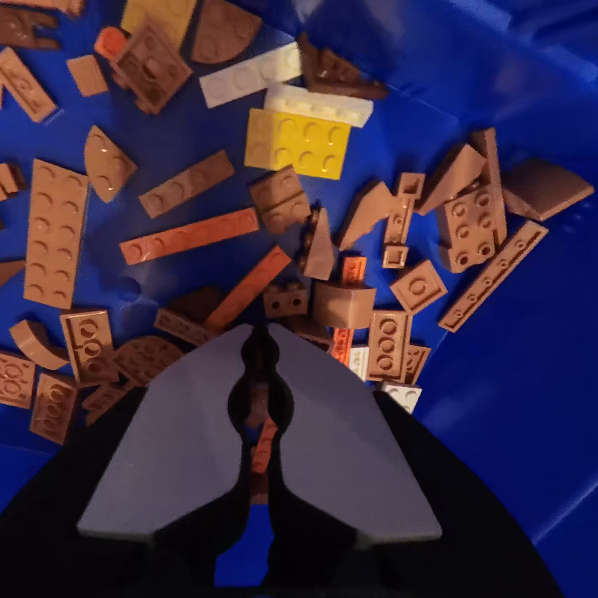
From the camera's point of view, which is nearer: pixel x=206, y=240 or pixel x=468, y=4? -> Pixel x=468, y=4.
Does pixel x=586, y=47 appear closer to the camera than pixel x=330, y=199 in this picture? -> Yes.
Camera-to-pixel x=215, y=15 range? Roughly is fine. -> Approximately 0.12 metres.
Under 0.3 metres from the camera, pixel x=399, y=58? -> Yes.
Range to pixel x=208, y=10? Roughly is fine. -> Approximately 0.12 metres.
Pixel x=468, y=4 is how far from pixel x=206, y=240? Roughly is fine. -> Approximately 0.09 metres.
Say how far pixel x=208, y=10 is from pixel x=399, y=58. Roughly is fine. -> Approximately 0.05 metres.
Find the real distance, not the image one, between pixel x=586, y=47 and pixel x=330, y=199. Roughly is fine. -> Approximately 0.07 metres.
